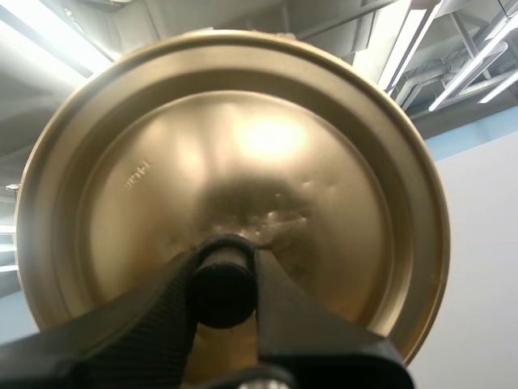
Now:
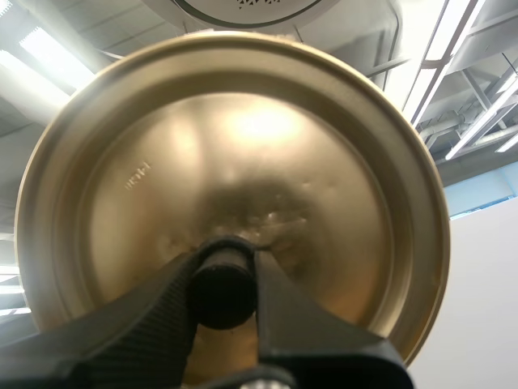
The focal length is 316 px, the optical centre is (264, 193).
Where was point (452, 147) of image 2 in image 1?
[436, 97]
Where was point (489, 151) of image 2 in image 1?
[471, 102]
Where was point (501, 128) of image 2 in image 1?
[485, 78]
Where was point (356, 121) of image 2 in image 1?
moved
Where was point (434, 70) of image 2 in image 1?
[423, 11]
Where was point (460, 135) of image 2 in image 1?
[445, 85]
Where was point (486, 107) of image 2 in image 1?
[473, 55]
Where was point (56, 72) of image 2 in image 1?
out of view
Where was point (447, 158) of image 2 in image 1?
[430, 109]
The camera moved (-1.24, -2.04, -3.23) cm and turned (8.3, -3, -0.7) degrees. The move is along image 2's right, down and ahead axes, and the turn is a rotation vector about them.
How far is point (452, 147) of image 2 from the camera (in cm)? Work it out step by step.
In image 1: (436, 97)
Lens distortion: small
Corrected for the turn = (436, 97) rotated by (-8.3, 3, 0.7) degrees = (453, 145)
Disparity in y = 145 - 147 = -2 px, too small to triangulate
Estimated depth ~ 447.9 cm
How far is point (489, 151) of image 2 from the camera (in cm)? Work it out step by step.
In image 1: (471, 102)
Lens distortion: small
Corrected for the turn = (471, 102) rotated by (-8.3, 3, 0.7) degrees = (490, 150)
Disparity in x = 490 - 489 = 1 px, too small to triangulate
Estimated depth ~ 454.5 cm
